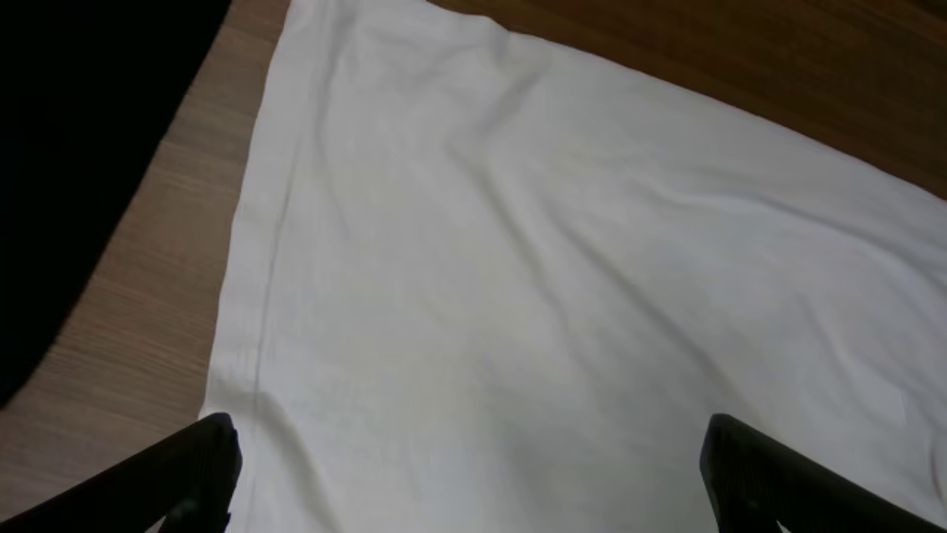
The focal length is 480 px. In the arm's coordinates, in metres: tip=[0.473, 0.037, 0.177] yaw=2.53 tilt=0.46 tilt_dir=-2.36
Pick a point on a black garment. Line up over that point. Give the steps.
Black garment: pixel (104, 57)
Spot straight below the gripper: (444, 323)
Gap right in the picture ≈ -0.185 m
Gap up in the picture ≈ 0.143 m
Picture right, in the arm's axes = (cos(yaw), sin(yaw)) = (cos(2.53), sin(2.53)) = (-0.819, 0.574)
Picture up, in the arm's axes = (-sin(yaw), cos(yaw)) = (-0.574, -0.819)
Move = gap right · picture right + gap up · picture up = -0.185 · (-0.819, 0.574) + 0.143 · (-0.574, -0.819) = (0.069, -0.223) m
Goal = tip + move = (0.473, 0.037) + (0.069, -0.223) = (0.542, -0.186) m
Distance to move = √(0.069² + (-0.223)²) = 0.233 m
Lined up before moving (within 0.02 m)? 0.233 ≥ 0.02, so no
